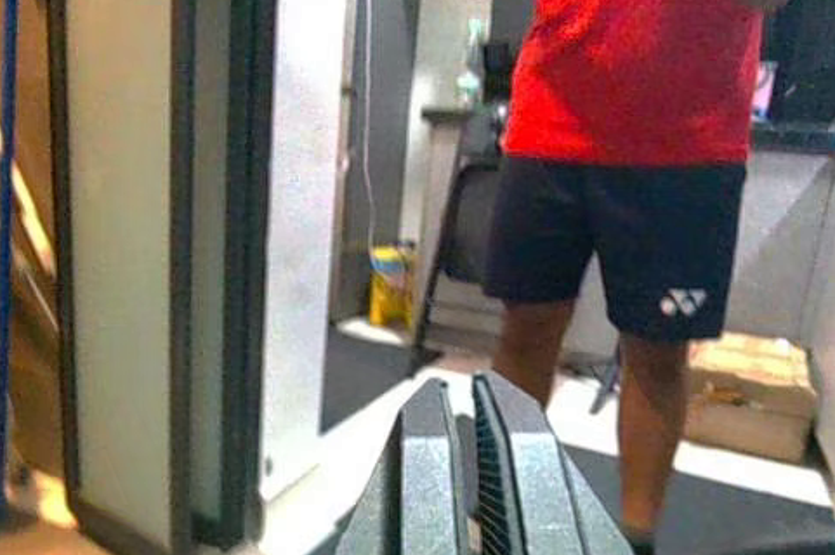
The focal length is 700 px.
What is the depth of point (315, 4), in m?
1.091
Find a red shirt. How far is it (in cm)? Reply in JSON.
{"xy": [636, 71], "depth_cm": 92.3}
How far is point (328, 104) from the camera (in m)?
1.169
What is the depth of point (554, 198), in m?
0.997
